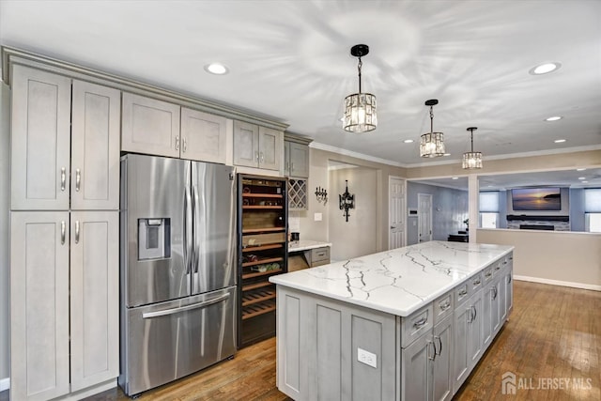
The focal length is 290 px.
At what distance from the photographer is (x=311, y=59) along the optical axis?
211 centimetres

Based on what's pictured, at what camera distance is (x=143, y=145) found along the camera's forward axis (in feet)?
7.98

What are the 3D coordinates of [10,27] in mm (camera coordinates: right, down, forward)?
(-1686, -1005, 1692)

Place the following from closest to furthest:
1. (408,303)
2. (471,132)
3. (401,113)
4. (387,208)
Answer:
(408,303) → (401,113) → (471,132) → (387,208)

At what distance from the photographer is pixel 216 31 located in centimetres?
176

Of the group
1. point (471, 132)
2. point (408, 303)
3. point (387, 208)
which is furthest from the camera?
point (387, 208)

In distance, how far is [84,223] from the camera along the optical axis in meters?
2.15

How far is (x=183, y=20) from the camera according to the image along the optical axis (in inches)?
64.7

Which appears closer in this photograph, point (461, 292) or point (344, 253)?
point (461, 292)

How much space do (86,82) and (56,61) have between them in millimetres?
203

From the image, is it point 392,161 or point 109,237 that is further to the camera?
point 392,161

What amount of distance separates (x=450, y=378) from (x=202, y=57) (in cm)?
284

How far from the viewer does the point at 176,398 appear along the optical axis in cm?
222

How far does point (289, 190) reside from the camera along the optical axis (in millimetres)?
4137

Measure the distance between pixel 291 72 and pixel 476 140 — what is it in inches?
141

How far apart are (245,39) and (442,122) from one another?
2.79 metres

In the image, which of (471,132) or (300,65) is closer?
(300,65)

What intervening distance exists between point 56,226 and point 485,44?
3160mm

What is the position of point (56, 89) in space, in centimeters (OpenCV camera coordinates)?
(-172, -78, 205)

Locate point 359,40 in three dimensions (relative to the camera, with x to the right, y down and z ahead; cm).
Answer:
(37, -101, 184)

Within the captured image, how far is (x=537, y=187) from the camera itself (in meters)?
10.2

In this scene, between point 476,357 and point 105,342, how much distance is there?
3.00 meters

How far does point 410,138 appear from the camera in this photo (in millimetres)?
4469
